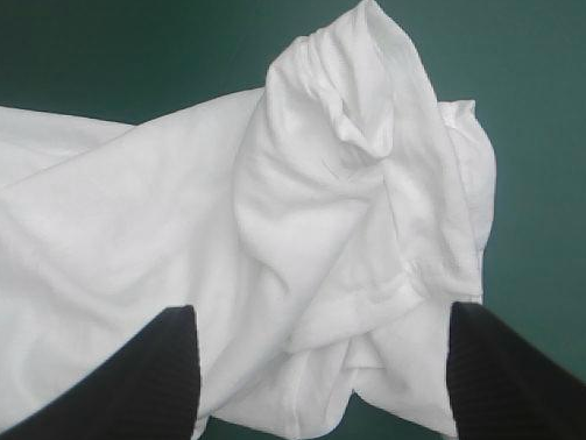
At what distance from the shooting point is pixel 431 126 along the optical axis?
269 mm

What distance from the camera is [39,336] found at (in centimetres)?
31.9

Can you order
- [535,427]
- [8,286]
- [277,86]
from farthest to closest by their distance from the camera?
[8,286], [277,86], [535,427]

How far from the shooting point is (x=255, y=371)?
271 millimetres

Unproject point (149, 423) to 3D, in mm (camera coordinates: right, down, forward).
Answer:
(-23, 32, 95)

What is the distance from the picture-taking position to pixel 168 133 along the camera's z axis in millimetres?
311

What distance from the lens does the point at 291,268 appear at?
10.36 inches

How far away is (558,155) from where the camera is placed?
0.290 meters

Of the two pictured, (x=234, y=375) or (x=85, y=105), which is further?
(x=85, y=105)

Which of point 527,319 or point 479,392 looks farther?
point 527,319

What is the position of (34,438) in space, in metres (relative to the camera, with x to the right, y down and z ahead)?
(-0.033, 0.028, 0.076)

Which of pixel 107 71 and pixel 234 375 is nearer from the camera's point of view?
pixel 234 375

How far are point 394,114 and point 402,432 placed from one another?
6.38 inches

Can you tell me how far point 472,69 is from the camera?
0.974 ft

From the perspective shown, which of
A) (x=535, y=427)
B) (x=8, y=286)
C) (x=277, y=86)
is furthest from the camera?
(x=8, y=286)

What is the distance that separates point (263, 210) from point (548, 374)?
0.193 metres

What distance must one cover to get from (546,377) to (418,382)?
20.4 centimetres

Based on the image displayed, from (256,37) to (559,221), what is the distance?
0.187 meters

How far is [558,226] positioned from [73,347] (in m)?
0.261

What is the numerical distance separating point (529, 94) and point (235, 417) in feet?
0.731

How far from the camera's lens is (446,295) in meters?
0.274

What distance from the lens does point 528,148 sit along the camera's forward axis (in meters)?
0.293

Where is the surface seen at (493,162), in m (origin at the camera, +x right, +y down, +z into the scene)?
(0.100, -0.029, 0.284)
